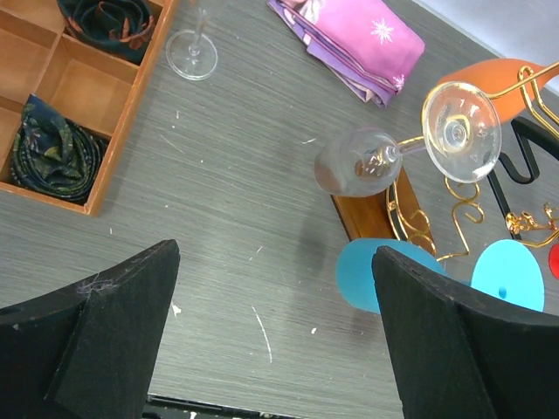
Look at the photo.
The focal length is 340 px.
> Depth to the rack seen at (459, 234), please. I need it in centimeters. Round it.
59 cm.
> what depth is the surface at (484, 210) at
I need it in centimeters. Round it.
It's about 61 cm away.
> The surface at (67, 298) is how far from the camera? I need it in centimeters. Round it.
Estimated at 8 cm.
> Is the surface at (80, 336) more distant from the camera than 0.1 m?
No
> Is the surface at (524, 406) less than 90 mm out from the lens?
Yes
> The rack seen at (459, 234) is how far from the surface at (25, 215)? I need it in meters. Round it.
Estimated: 0.63 m.
